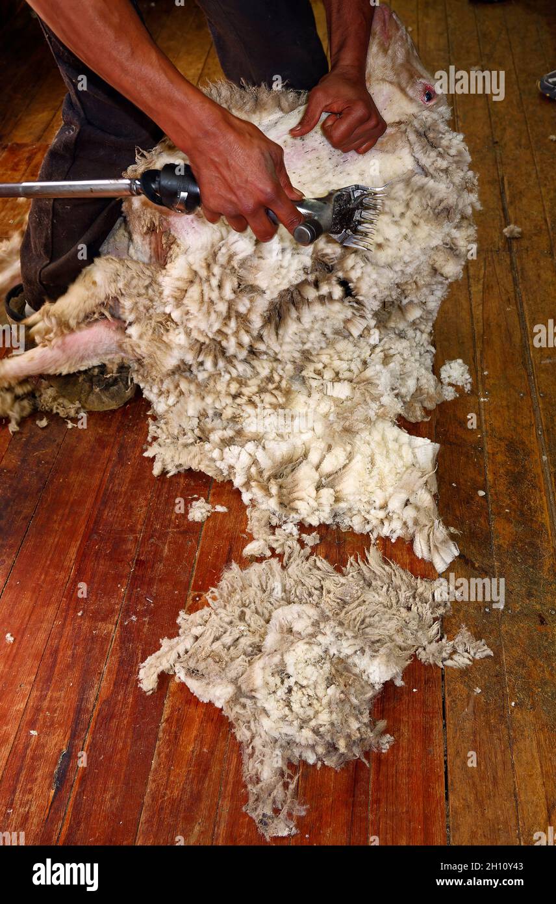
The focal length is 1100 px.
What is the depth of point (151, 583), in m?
1.315
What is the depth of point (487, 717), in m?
1.195
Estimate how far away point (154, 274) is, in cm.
138.3
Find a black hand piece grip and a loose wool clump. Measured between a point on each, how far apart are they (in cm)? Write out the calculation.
Black hand piece grip: pixel (171, 187), depth ≈ 119.1 cm
Loose wool clump: pixel (307, 662), depth ≈ 118.5 cm
Offset across the image ≈ 53.3 cm
Depth offset = 119.1 − 118.5 = 0.6 cm
Straight-line distance = √(offset across the image² + depth offset²) = √(53.3² + 0.6²) = 53.3 cm
